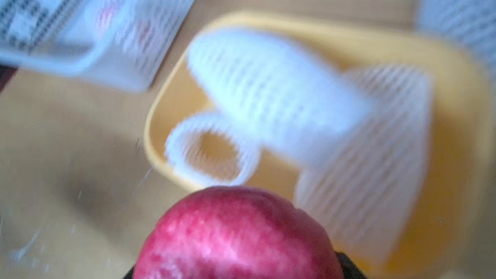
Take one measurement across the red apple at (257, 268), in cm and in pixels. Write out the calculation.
Actual size ~ 5.9 cm
Endpoints: (135, 268), (340, 268)
Size in pixels = 340 - 135 = 205 px
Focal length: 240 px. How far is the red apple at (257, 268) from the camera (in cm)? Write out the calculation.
Depth = focal length * actual size / size in pixels = 240 * 5.9 / 205 = 6.9 cm
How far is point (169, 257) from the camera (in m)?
0.069
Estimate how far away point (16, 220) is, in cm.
33.2
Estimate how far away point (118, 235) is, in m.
0.267
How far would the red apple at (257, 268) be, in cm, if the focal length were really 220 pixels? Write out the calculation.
Depth = focal length * actual size / size in pixels = 220 * 5.9 / 205 = 6.3 cm
